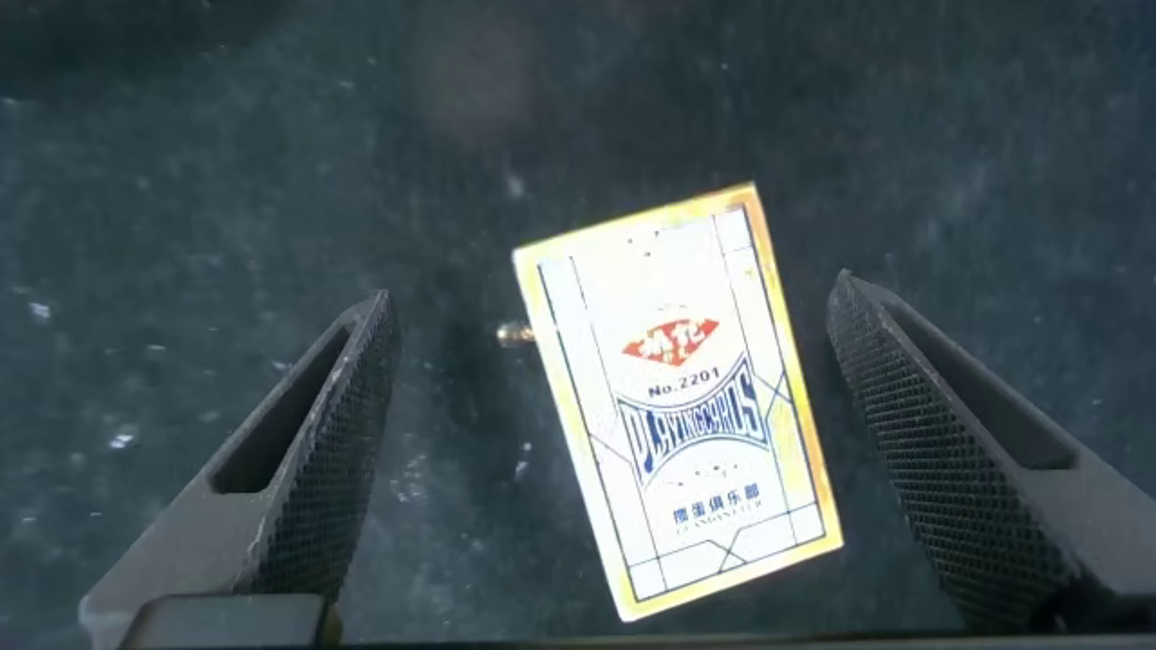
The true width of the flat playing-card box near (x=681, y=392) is 61 mm.
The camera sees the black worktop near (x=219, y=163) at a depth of 141 mm.
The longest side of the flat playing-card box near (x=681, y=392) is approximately 96 mm.
